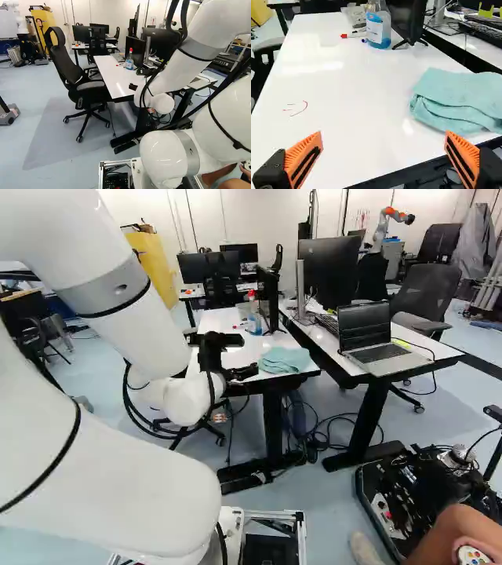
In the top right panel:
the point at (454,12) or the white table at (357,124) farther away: The point at (454,12).
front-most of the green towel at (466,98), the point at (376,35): The green towel at (466,98).
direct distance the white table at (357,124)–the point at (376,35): 41 centimeters.
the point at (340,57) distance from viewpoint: 56 centimeters.
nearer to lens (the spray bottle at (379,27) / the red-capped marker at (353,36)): The spray bottle.
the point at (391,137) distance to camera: 28 centimeters.
